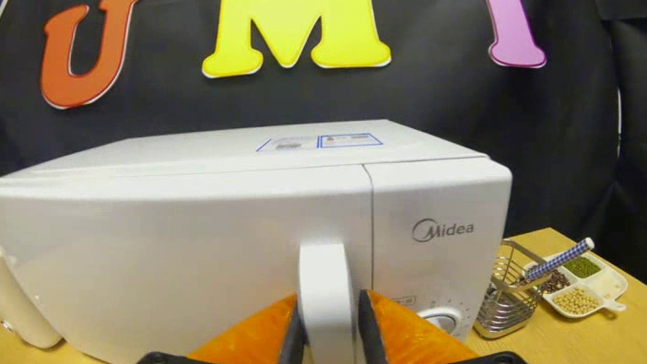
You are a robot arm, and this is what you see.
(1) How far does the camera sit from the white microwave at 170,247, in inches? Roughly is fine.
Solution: 5 inches
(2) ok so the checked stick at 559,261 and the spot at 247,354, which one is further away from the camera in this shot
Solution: the checked stick at 559,261
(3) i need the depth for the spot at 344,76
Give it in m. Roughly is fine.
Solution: 0.49 metres
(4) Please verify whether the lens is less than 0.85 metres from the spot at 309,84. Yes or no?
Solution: yes
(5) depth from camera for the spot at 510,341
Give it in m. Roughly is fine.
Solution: 0.24 metres
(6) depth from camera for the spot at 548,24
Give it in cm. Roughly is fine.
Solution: 45 centimetres
